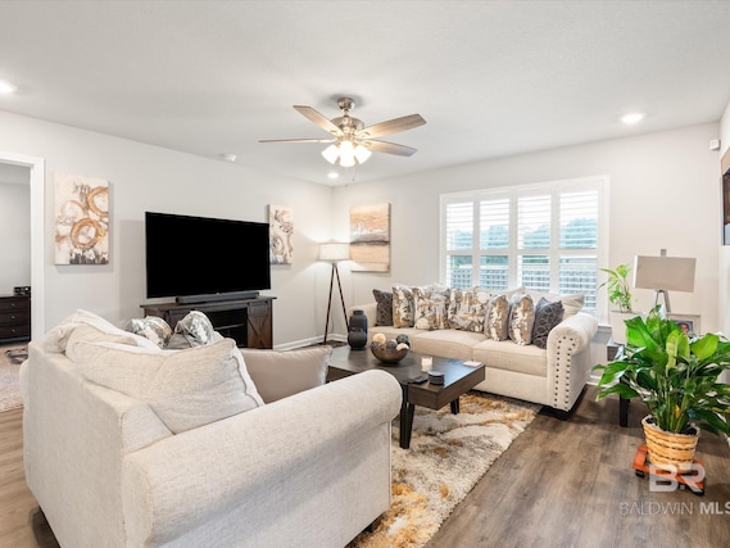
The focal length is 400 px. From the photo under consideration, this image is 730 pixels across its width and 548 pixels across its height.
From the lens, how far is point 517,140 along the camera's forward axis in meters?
4.03

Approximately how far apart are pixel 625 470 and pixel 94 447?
8.84 ft

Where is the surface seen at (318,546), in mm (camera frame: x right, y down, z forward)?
(-171, 1007, 1496)

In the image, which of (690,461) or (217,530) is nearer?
(217,530)

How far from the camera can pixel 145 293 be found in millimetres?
4293

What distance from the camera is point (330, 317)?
6405 mm

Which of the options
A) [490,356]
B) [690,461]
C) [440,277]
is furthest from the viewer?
[440,277]

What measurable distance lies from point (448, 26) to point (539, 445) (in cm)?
262

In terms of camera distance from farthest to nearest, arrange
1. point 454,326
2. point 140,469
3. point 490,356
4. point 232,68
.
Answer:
point 454,326 > point 490,356 > point 232,68 > point 140,469

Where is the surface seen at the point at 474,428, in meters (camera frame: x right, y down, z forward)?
(0.80, 1.12, 2.94)

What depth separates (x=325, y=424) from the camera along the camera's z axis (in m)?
1.38

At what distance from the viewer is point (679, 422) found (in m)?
2.17

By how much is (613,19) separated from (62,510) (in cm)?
333

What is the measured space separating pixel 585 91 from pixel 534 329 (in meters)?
1.92

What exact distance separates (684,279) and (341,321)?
442cm

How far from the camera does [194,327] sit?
2321 millimetres

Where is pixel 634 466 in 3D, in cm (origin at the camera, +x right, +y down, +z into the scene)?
(154, 110, 231)

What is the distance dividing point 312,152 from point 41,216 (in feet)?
8.46

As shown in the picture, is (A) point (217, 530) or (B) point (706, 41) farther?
(B) point (706, 41)

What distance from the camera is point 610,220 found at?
4019 millimetres

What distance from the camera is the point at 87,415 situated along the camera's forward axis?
1.31 metres

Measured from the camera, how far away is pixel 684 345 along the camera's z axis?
2.10 meters

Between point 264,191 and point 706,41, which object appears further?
point 264,191
